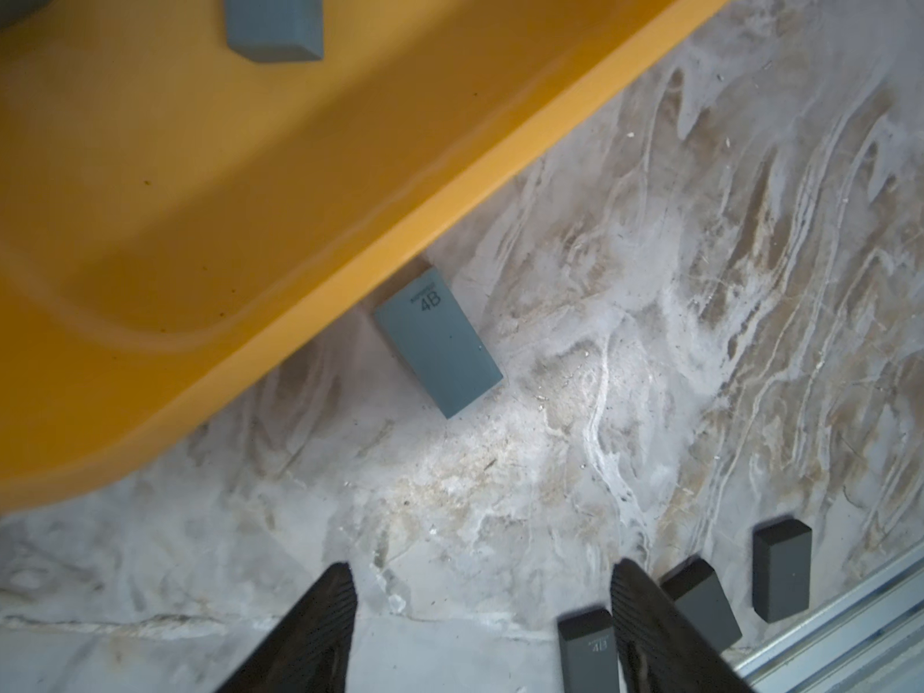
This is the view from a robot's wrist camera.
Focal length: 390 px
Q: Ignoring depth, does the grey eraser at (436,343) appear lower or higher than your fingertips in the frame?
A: higher
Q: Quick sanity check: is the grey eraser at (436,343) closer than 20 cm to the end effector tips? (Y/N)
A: Y
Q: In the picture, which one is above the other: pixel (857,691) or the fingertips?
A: the fingertips
